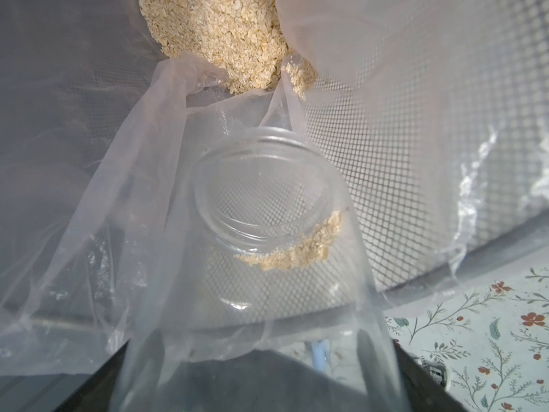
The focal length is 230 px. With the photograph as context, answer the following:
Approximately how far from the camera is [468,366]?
0.36 meters

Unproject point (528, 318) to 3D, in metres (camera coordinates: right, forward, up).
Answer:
(0.308, 0.306, -0.128)

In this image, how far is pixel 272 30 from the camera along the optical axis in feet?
0.78

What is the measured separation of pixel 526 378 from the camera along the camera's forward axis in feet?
1.09

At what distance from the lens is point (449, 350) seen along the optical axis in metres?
0.36

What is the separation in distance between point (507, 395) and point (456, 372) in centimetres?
5.8

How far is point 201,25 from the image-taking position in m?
0.24

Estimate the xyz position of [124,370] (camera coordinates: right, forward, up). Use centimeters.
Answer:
(-4.2, 6.1, -4.3)

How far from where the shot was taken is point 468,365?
36.0 centimetres

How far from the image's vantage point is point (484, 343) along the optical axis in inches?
13.35

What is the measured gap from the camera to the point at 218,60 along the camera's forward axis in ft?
0.84
